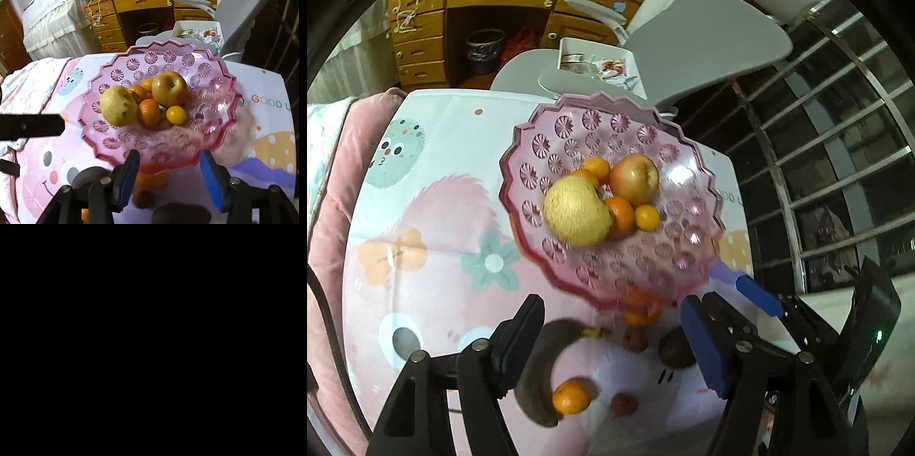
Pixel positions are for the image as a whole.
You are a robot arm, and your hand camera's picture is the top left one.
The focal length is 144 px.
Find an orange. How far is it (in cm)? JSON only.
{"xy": [150, 181], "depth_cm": 18.2}
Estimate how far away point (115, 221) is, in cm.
18.3
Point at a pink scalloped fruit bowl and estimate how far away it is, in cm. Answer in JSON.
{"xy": [113, 141], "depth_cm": 21.3}
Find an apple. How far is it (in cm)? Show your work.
Pixel: (170, 89)
Opposite edges: (151, 92), (187, 86)
Size in pixels = √((187 - 151)² + (92 - 86)²) = 36 px
Actual size ≈ 6.2 cm
Depth = focal length · actual size / size in pixels = 144 · 6.2 / 36 = 24.8 cm
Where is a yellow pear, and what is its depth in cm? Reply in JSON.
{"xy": [119, 106], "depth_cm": 20.9}
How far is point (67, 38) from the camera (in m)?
1.067
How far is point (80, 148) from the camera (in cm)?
25.8
